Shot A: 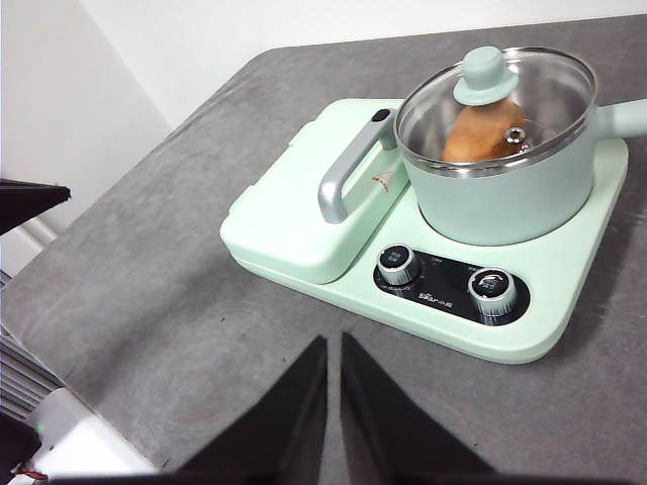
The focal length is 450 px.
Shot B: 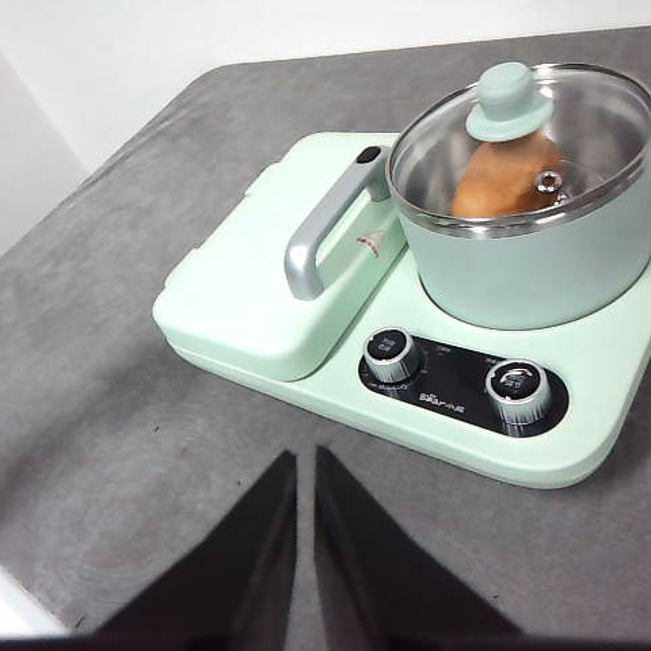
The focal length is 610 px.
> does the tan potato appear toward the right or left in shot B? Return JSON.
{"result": "right"}
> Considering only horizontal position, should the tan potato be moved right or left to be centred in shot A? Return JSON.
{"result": "left"}
